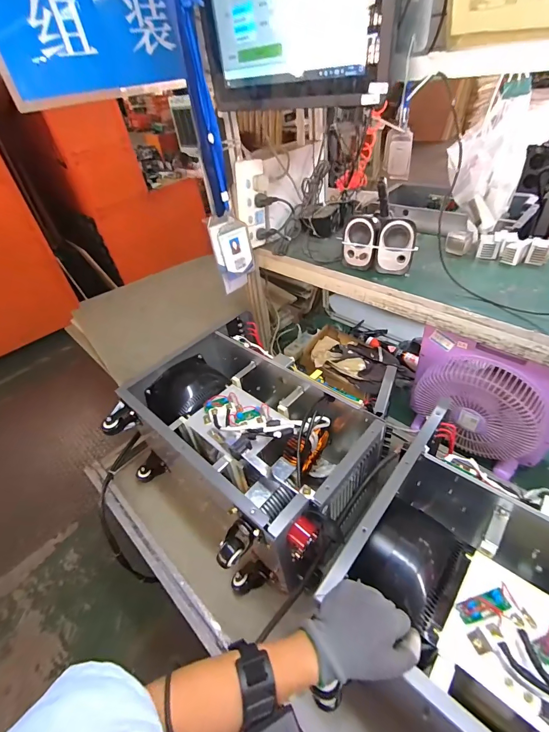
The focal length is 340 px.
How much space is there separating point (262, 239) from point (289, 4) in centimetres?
49.9

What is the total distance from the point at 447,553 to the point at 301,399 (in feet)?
1.637

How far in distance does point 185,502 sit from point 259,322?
0.592m

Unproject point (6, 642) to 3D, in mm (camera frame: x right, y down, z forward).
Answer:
(-1067, 1100, 1351)

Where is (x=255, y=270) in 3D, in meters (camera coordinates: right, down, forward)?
(-0.056, -0.288, 1.020)

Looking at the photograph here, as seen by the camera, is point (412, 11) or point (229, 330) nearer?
point (412, 11)

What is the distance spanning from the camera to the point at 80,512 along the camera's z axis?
1667 mm

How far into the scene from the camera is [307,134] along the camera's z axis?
0.981m

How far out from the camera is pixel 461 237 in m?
0.823

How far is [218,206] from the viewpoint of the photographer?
0.707m

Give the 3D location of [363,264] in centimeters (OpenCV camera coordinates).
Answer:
(20.9, -23.9, 79.8)

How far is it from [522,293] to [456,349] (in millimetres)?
160

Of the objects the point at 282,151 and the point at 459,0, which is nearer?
the point at 459,0

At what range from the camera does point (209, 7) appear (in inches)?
22.52

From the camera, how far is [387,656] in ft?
1.232

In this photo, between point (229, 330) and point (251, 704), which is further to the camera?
point (229, 330)

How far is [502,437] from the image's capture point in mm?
732

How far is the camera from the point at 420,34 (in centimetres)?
44.6

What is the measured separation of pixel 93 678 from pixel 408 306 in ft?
2.465

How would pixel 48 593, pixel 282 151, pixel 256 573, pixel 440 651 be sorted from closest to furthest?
1. pixel 440 651
2. pixel 256 573
3. pixel 282 151
4. pixel 48 593

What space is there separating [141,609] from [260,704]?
1.276 metres

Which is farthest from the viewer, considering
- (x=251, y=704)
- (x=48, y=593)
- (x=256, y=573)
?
(x=48, y=593)

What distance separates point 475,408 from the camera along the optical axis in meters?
0.748
